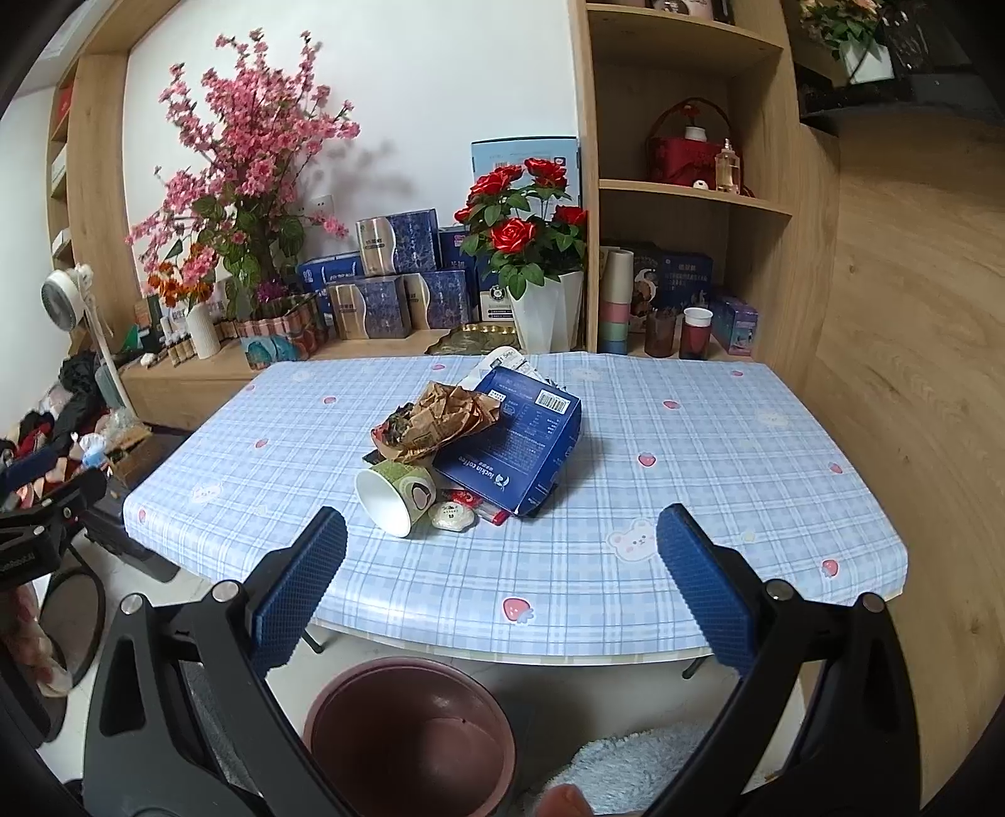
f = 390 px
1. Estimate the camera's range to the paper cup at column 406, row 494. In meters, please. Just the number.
0.374
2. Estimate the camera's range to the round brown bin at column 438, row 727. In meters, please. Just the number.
0.482
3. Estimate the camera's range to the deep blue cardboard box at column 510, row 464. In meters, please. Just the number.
0.417
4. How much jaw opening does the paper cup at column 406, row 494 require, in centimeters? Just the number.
7.5
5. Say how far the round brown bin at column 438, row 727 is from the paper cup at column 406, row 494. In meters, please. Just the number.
0.476
